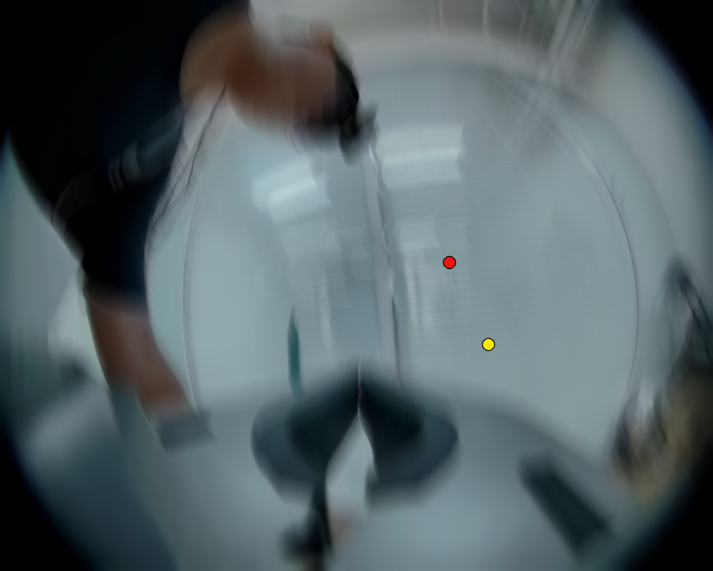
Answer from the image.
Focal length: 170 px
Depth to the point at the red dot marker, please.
The distance between the lens and the point at the red dot marker is 39.2 centimeters.
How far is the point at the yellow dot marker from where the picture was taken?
The camera's distance to the point at the yellow dot marker comes out to 34.6 centimeters.
